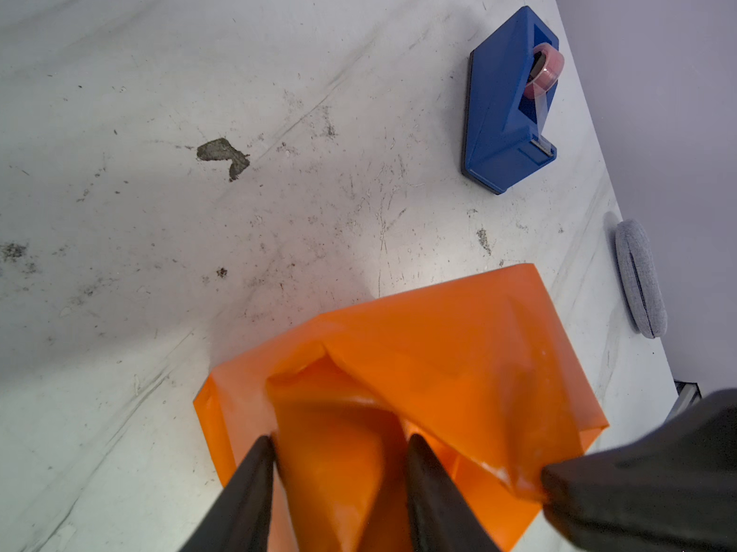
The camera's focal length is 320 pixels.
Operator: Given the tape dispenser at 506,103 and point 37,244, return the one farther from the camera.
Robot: the tape dispenser at 506,103
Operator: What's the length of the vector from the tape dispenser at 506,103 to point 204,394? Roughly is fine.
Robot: roughly 34 cm
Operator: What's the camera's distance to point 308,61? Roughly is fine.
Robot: roughly 25 cm
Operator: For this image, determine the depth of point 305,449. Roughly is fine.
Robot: roughly 8 cm
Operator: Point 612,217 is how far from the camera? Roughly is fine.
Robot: roughly 52 cm
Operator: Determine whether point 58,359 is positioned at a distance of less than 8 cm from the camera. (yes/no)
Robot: no
